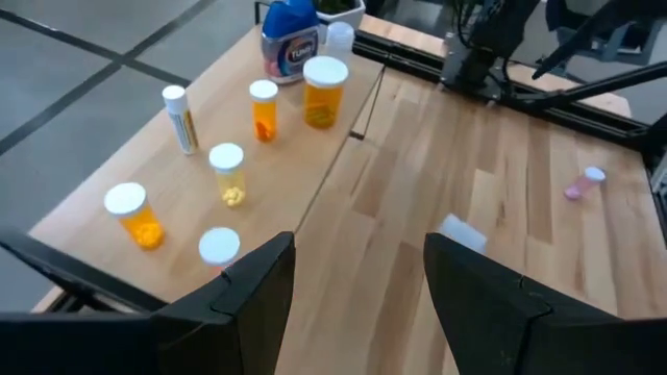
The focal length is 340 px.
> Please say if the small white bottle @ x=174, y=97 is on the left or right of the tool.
Left.
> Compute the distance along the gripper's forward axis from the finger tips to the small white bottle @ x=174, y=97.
~19.8 centimetres.
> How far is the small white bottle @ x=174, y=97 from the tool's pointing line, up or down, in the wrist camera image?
Up by 3.2 centimetres.
